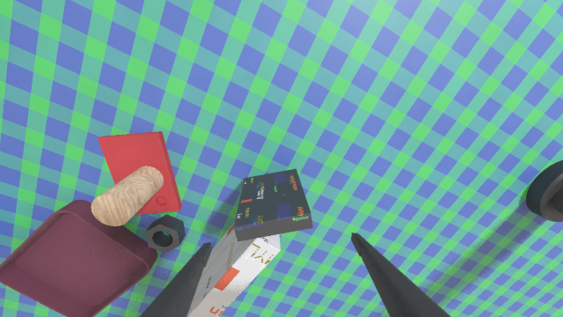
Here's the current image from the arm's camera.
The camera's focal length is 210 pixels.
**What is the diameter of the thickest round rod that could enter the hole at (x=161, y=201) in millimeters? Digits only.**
13

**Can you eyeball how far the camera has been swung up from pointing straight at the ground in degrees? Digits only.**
20

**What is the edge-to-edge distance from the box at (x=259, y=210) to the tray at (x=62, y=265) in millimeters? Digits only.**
158

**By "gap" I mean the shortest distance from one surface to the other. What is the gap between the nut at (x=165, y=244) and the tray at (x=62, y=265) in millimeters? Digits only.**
18

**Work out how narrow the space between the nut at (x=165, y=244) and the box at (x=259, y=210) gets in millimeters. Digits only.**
97

